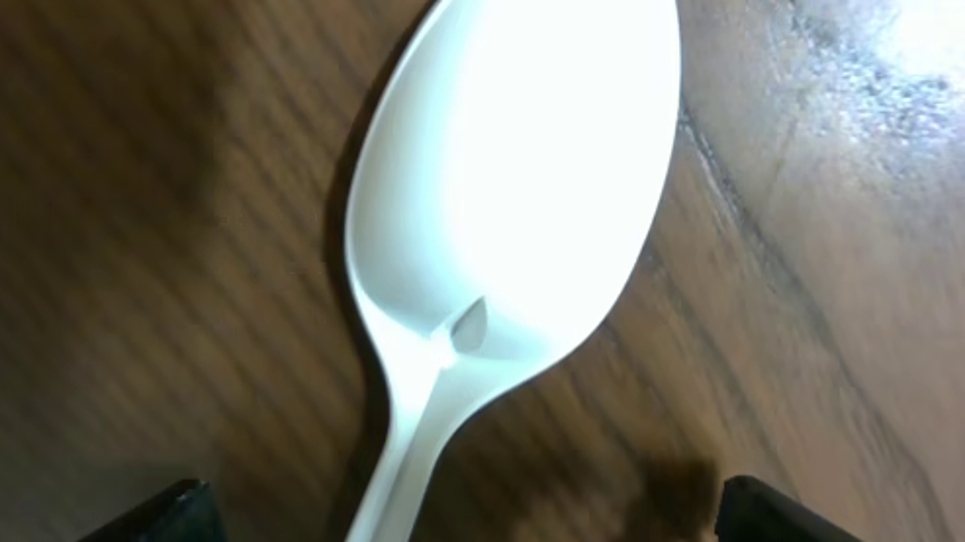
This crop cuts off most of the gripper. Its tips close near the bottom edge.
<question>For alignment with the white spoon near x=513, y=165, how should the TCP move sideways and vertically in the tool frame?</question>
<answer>0.007 m right / 0.053 m up</answer>
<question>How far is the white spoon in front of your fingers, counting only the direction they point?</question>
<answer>0.008 m</answer>
